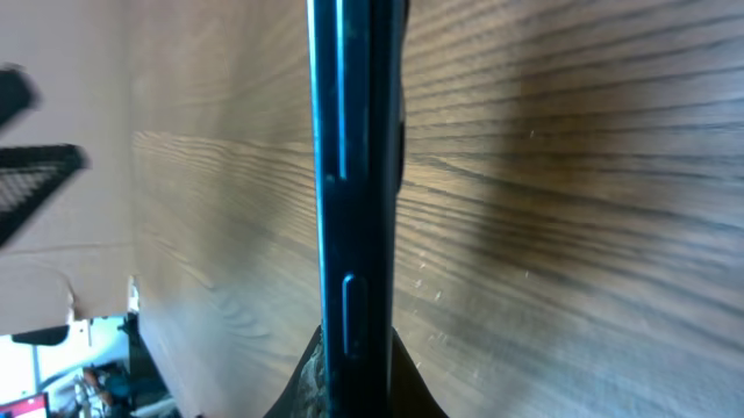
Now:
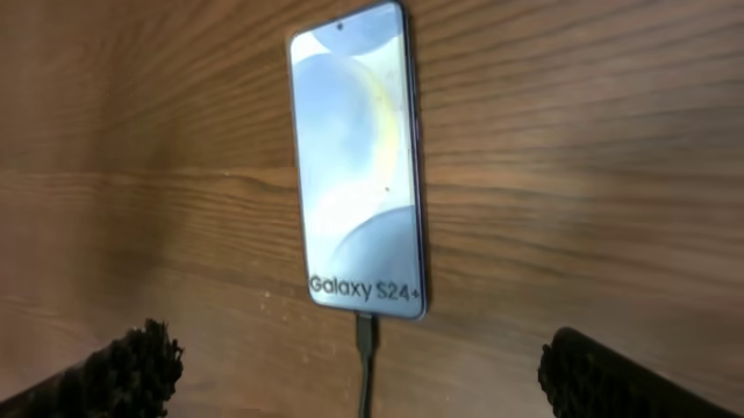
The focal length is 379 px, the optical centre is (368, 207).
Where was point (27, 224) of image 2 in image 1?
[175, 180]
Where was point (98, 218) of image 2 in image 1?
[221, 183]
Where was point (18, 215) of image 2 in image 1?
[170, 171]
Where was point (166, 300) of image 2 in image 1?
[267, 269]
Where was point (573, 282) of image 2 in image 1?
out of view
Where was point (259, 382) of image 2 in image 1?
hidden
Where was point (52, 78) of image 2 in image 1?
[198, 50]
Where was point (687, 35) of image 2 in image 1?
out of view
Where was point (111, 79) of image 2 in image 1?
[239, 51]
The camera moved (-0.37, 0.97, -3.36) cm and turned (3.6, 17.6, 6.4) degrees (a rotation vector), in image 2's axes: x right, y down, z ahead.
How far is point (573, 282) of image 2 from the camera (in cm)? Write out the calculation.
In image 1: out of view, so can't triangulate
Depth: about 15.8 cm
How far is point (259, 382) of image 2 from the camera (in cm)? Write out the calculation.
In image 1: hidden, so can't triangulate
Depth: about 26.3 cm
